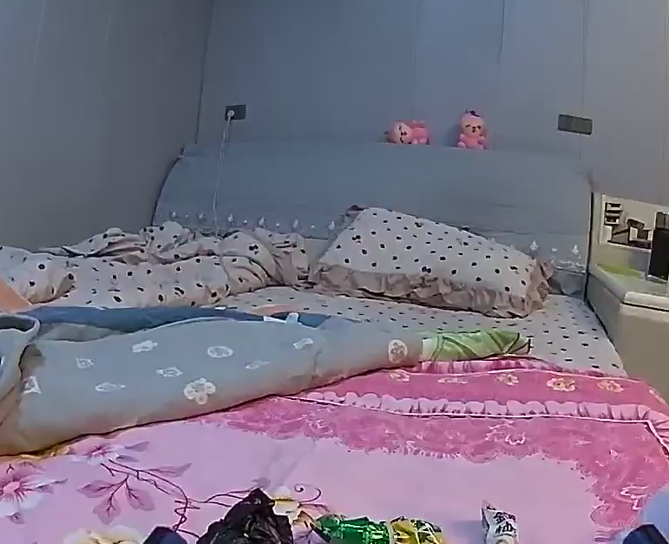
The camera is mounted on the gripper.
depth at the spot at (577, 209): 201 cm
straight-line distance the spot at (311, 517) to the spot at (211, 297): 124 cm
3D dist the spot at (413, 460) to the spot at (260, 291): 130 cm
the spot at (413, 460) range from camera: 55 cm
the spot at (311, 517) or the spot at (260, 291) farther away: The spot at (260, 291)
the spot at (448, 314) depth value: 165 cm
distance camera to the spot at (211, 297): 161 cm
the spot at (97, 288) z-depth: 135 cm
